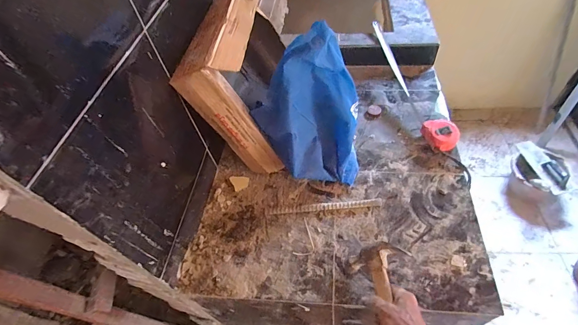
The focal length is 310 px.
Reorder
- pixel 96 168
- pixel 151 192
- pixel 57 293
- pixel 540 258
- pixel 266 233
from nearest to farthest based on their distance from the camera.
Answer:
pixel 96 168
pixel 151 192
pixel 266 233
pixel 57 293
pixel 540 258

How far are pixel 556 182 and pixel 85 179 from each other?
66.17 inches

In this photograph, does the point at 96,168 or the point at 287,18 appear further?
the point at 287,18

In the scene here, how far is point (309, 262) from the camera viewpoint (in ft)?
2.05

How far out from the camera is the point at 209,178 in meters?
0.75

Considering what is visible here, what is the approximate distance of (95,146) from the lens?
1.373ft

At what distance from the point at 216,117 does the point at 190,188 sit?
0.16 meters

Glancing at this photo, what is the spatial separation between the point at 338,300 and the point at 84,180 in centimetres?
45.3

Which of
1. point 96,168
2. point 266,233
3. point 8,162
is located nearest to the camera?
point 8,162

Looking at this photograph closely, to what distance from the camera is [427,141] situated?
753mm

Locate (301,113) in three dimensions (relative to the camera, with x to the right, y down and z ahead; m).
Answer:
(0.027, -0.104, 0.652)

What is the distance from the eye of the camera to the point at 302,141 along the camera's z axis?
67.4cm

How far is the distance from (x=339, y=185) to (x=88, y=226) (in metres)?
0.48

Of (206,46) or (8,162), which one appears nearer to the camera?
(8,162)

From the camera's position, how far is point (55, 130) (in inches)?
14.38

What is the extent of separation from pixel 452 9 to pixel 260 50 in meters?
1.88

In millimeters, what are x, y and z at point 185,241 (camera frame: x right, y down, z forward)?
(-207, 160, 643)

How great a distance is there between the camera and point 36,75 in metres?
0.34

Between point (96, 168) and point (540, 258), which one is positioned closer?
point (96, 168)

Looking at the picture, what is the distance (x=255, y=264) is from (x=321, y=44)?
17.78 inches

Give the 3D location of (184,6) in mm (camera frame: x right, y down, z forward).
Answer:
(-220, -331, 667)

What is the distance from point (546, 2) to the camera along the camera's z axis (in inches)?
64.76

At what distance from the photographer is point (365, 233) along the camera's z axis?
649 mm
